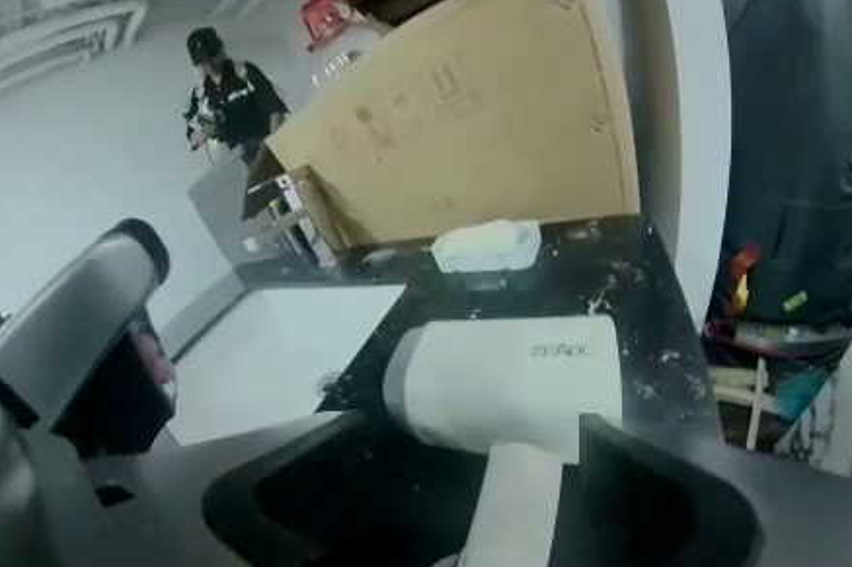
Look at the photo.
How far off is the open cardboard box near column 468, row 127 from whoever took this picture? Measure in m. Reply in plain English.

Measured from the camera, the open cardboard box near column 468, row 127 is 0.322 metres away.

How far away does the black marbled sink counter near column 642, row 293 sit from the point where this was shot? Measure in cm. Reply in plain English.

The black marbled sink counter near column 642, row 293 has a depth from the camera of 22.9 centimetres.

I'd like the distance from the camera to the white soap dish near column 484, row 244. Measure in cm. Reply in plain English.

In this image, the depth of the white soap dish near column 484, row 244 is roughly 32.9 centimetres.

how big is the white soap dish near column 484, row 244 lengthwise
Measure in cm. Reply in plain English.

Tip to tip, the white soap dish near column 484, row 244 measures about 13.0 centimetres.

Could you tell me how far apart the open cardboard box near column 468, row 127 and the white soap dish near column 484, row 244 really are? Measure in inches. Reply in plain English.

The straight-line distance between the open cardboard box near column 468, row 127 and the white soap dish near column 484, row 244 is 5.4 inches.

